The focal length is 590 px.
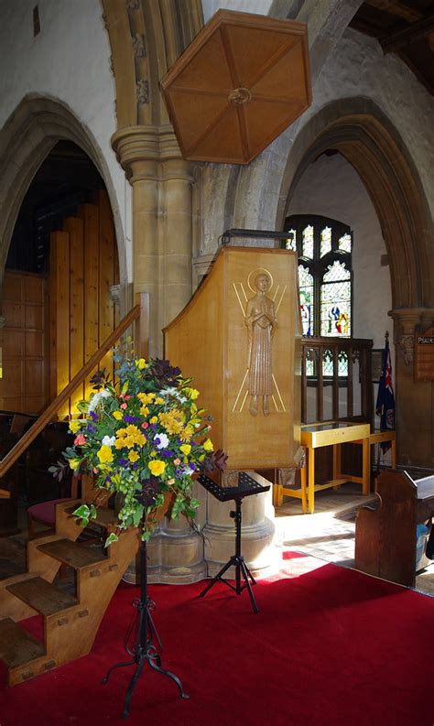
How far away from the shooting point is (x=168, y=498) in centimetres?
289

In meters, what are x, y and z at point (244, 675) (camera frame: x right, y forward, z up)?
(0.12, 2.74, -1.44)

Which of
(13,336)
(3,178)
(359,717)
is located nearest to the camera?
(359,717)

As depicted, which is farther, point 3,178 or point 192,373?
point 3,178

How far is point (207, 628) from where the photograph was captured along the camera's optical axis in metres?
3.22

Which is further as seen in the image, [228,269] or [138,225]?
[138,225]

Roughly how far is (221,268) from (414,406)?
16.0 ft

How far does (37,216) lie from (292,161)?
229 inches

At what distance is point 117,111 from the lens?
424 centimetres

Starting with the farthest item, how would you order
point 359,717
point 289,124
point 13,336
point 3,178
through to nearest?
point 13,336, point 3,178, point 289,124, point 359,717

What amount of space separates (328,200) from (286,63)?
5.70 meters

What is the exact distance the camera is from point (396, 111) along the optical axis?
644 centimetres

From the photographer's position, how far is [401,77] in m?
6.52

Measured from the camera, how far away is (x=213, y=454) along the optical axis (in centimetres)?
277

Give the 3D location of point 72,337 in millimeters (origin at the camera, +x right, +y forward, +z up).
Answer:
(-1939, 7973, 345)

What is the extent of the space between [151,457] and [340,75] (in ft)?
15.4

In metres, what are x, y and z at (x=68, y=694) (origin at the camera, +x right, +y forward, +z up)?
(-0.65, 2.60, -1.45)

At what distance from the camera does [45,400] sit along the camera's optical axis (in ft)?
27.4

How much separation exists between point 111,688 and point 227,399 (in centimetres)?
139

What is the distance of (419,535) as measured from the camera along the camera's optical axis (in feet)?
13.1

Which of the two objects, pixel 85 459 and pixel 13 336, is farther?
pixel 13 336

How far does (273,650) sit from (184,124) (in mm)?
2983

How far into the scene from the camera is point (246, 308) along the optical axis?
2.81 meters
